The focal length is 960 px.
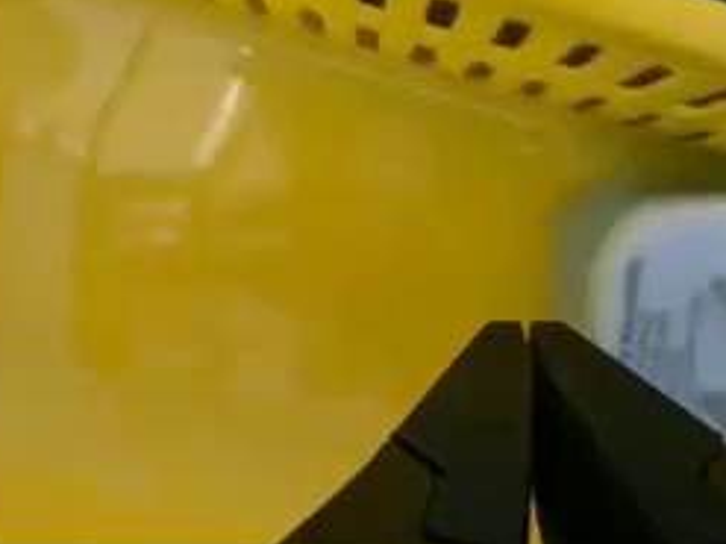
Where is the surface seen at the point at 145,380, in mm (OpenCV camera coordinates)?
(-30, 15, 138)

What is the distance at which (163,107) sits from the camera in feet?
0.428

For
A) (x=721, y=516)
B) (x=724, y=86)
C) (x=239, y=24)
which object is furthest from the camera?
(x=239, y=24)

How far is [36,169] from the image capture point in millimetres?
133

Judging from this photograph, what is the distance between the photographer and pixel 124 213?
133 mm

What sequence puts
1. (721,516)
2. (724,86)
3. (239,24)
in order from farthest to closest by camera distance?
(239,24), (724,86), (721,516)

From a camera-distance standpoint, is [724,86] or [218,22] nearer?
[724,86]

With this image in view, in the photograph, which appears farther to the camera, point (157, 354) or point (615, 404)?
point (157, 354)

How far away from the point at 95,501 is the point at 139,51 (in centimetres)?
6.4

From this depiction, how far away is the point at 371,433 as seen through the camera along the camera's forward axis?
0.139m

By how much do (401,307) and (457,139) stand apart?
0.025 metres

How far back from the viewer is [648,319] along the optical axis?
11.7 centimetres

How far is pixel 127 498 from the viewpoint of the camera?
14.2 cm

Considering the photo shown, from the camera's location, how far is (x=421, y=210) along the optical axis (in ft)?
0.434

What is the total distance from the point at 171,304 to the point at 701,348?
71 millimetres

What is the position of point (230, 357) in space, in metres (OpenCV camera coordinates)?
(-0.018, 0.012, 0.137)

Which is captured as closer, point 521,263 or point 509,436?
point 509,436

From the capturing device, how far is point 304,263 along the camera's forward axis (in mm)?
134

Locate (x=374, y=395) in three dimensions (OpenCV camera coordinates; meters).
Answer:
(0.002, 0.017, 0.138)

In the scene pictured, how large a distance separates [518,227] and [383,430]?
0.035 m

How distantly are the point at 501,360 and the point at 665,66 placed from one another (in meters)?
0.032

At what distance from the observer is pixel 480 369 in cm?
9.1

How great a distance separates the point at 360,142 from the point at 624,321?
0.043m
